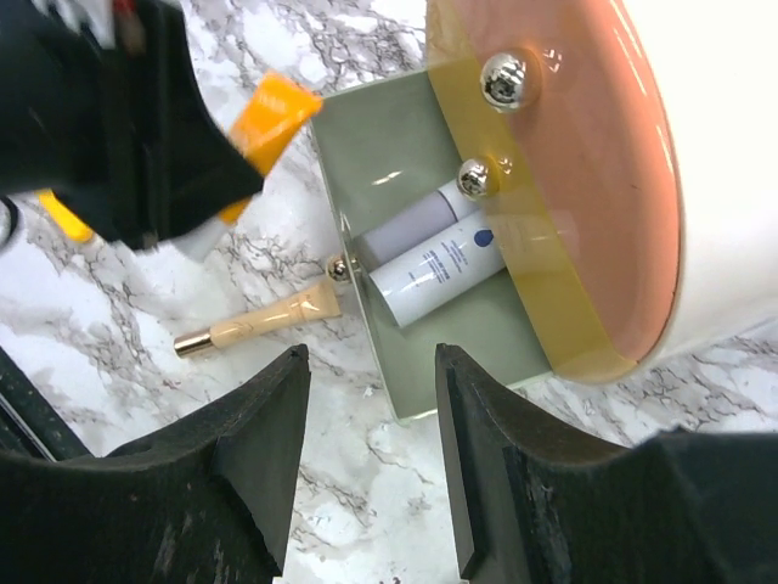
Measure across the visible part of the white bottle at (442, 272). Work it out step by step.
True span ~ 4.2 cm
Endpoints: (424, 241), (456, 296)
Apparent span = sqrt((456 - 424)**2 + (296 - 241)**2) = 64 px
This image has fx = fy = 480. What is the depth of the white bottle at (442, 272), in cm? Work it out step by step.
Depth = focal length * true span / apparent span = 480 * 4.2 / 64 = 31.5 cm
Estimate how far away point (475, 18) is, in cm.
20.4
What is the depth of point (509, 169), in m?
0.224
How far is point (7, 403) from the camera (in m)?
0.374
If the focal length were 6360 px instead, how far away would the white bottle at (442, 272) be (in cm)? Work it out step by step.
Depth = focal length * true span / apparent span = 6360 * 4.2 / 64 = 417.4 cm
